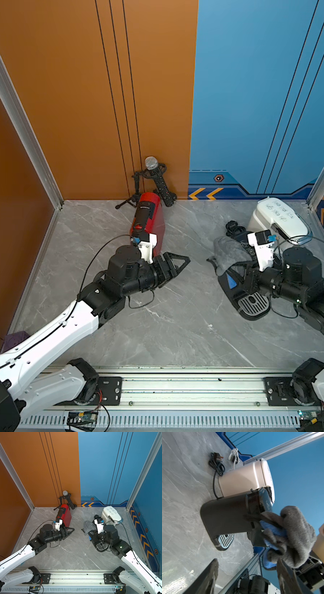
the cloth near x=296, y=533 distance from fingertips: 10.1 centimeters
